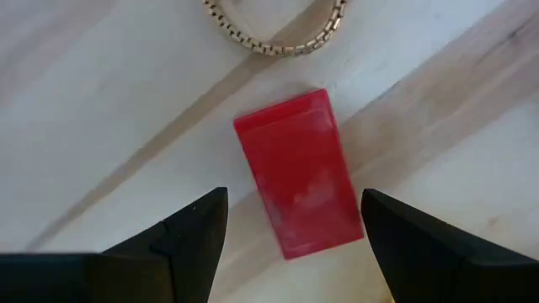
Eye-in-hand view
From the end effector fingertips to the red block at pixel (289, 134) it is 2.6 cm.
